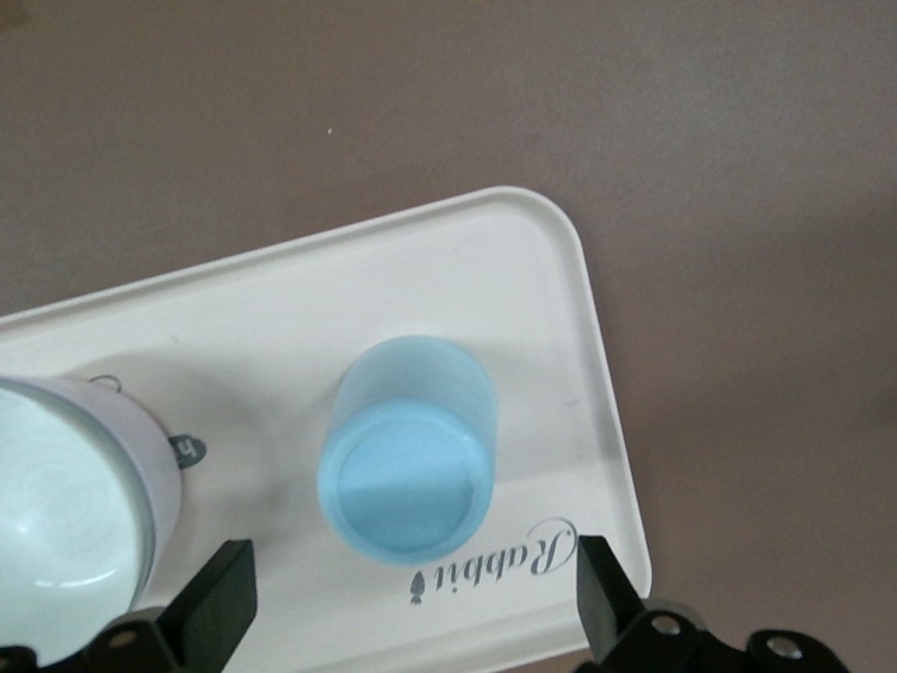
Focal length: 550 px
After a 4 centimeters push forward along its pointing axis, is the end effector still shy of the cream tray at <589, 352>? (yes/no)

yes

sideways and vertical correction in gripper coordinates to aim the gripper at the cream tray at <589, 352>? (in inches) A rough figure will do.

3 inches to the right / 2 inches up

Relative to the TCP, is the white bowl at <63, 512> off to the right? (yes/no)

no

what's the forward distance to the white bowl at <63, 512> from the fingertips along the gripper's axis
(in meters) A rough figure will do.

0.07 meters

